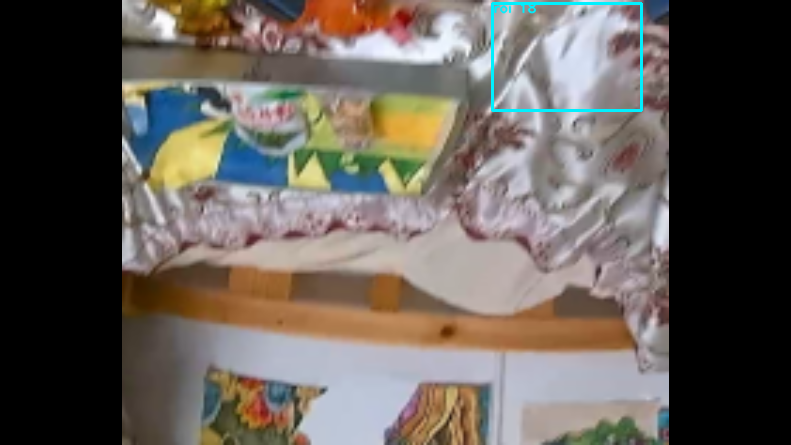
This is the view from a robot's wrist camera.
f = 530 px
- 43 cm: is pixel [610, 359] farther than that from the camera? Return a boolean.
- true
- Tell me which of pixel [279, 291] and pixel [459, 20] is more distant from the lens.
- pixel [279, 291]
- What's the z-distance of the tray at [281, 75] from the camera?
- 42.6 cm
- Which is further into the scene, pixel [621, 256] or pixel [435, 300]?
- pixel [435, 300]
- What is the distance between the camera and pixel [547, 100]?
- 44.8 cm
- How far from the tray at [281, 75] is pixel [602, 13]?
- 26.2 cm
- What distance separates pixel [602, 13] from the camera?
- 33.2 cm
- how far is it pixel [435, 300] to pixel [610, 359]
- 33.8 cm
